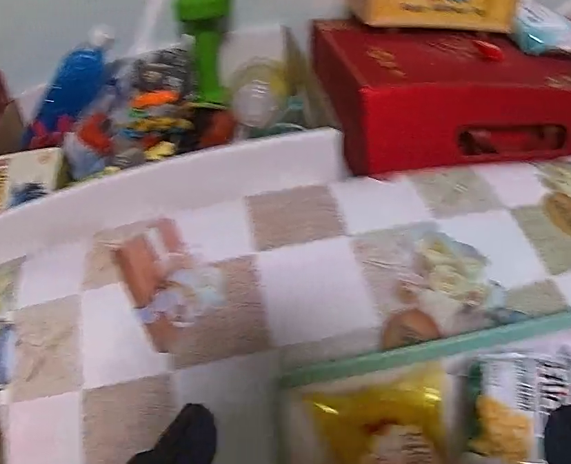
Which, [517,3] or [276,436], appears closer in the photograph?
[276,436]

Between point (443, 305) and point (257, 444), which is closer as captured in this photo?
point (257, 444)

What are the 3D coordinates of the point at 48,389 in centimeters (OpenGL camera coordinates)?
(-15.3, -8.8, -22.2)

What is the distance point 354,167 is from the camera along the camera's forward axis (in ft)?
1.314

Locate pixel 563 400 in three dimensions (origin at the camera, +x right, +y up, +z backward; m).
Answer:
(0.125, -0.075, -0.151)

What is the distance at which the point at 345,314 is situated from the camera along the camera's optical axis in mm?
237

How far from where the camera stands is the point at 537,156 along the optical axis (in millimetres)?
395

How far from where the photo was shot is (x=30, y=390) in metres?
0.222

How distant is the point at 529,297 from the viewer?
22.9 centimetres

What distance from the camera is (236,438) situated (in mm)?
194

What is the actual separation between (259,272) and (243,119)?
174 millimetres

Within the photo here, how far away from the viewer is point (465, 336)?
7.28 inches

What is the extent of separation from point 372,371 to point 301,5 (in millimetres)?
500

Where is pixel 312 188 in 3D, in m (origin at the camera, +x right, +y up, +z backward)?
(0.020, 0.032, -0.314)

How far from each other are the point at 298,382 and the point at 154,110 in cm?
38.3

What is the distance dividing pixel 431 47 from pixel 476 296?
322 millimetres

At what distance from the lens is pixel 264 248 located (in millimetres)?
273

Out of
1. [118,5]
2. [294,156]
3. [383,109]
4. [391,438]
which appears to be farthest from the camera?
[118,5]

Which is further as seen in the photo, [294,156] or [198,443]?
[294,156]

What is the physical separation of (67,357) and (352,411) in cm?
18.2

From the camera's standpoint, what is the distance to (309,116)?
1.305 ft

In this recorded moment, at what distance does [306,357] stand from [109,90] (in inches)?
17.54

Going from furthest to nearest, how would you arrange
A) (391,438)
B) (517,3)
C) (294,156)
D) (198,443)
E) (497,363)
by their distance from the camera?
(517,3) > (294,156) > (497,363) > (391,438) > (198,443)
